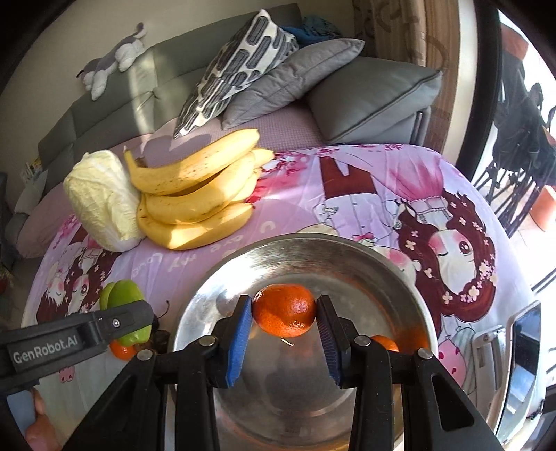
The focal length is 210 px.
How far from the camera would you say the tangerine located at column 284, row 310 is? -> 108 mm
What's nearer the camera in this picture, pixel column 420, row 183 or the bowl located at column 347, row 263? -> the bowl located at column 347, row 263
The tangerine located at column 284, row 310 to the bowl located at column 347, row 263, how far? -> 120 mm
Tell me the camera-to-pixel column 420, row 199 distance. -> 261 mm
